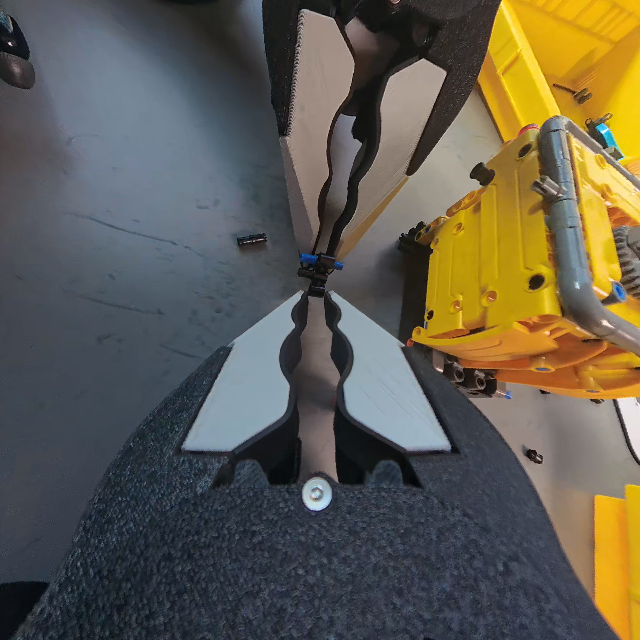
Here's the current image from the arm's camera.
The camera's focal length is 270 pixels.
> I need the depth offset of the yellow bin at (568,62) relative to the loose black pin at (251,239), please. Report lengths in centimeters. Return JSON.
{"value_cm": 22.7}
> What depth would a depth sensor at the camera report for pixel (54,91)? Report lengths in centimeters. Return JSON.
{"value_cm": 13.2}
> What's the depth of pixel (159,247) in this frame? Report lengths in centimeters. Return JSON.
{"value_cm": 13.3}
> Which has the larger distance to the camera, pixel (471,464) or pixel (228,223)? Return JSON.
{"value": "pixel (228,223)"}
> distance camera pixel (456,231)
Report lengths in centimeters. Return JSON.
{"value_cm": 14.7}
> The loose black pin at (251,239) is how far from the yellow bin at (568,62)? Report lengths in centimeters. Return JSON.
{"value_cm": 54.7}
> the depth at pixel (156,365)? Report lengths in centimeters. Return JSON.
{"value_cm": 12.0}
